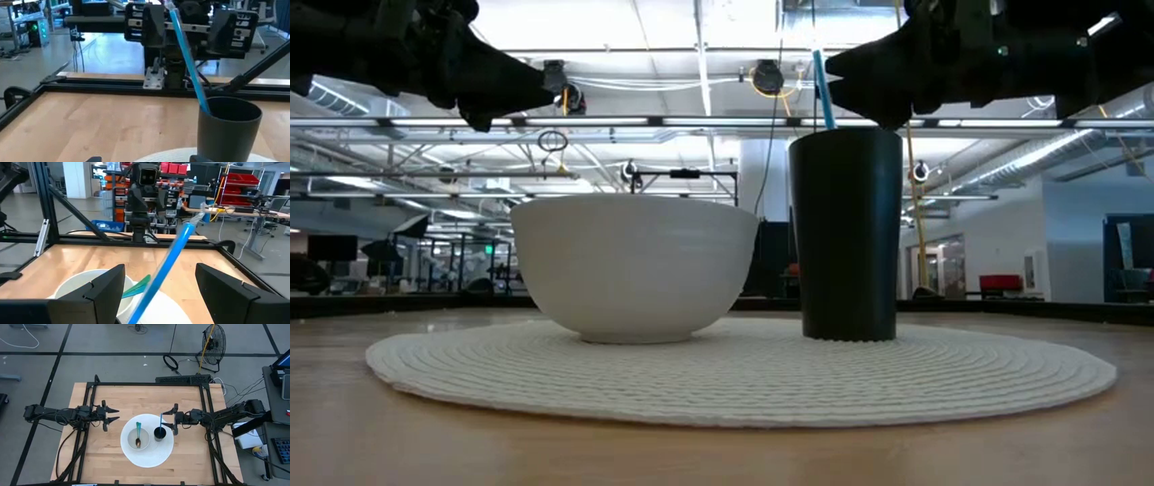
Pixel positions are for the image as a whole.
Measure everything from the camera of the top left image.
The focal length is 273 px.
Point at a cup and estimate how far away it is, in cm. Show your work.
Location: (230, 136)
Opposite edges: (198, 122), (253, 141)
Apparent span = √((253 - 198)² + (141 - 122)²) = 58 px
Real span ≈ 6.8 cm
Depth = focal length × real span / apparent span = 273 × 6.8 / 58 = 32.0 cm
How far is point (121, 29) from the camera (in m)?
1.086
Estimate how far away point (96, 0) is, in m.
1.181
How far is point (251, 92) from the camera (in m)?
0.685
